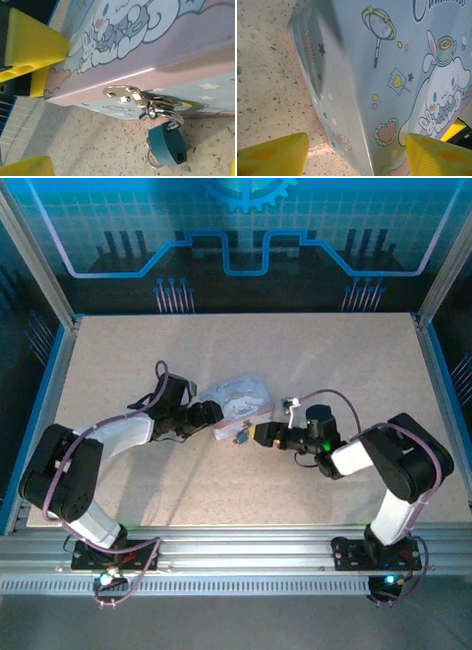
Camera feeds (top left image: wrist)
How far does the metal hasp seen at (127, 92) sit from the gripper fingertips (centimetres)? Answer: 3.5
